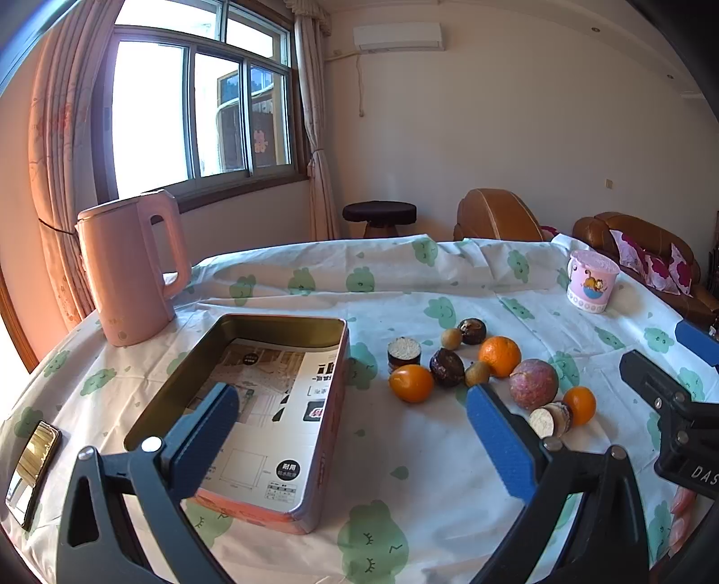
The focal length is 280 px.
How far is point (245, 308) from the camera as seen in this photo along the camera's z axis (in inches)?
15.32

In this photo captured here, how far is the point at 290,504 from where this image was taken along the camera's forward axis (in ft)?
0.51

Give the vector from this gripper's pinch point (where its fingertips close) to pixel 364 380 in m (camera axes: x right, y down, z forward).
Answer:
(0.012, 0.037, 0.133)

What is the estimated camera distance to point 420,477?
0.17 meters

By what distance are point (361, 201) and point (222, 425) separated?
2.62 meters

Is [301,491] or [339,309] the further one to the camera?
[339,309]

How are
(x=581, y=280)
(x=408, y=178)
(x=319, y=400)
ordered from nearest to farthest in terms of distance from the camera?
(x=319, y=400), (x=581, y=280), (x=408, y=178)

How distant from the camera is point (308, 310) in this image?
38.2 cm

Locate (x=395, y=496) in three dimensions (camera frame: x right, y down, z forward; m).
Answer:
(0.031, 0.132, 0.157)

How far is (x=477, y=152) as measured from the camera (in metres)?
1.96

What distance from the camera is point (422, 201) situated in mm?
2333

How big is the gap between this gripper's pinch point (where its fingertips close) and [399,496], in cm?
10.6

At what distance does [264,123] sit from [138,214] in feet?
6.40

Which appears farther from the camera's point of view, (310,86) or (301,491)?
(310,86)

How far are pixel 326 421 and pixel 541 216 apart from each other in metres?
2.73

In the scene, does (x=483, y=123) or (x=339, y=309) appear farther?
(x=483, y=123)

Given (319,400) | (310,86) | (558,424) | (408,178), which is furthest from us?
(408,178)

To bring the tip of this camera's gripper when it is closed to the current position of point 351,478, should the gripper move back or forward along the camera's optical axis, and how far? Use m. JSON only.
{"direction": "forward", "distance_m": 0.042}

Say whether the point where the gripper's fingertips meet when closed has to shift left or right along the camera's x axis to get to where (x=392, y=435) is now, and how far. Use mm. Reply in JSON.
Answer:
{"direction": "right", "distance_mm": 33}

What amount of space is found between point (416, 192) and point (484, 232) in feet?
3.88

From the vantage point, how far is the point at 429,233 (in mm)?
2453

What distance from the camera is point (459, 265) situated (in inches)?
16.41

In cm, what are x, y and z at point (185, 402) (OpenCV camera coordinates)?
(-16.3, 9.3, 22.3)

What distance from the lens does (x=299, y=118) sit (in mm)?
1909

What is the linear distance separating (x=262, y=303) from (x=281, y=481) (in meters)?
0.27

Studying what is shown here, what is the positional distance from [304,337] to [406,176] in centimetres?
237.8

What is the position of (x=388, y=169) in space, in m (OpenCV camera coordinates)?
(0.335, -1.267, 2.276)
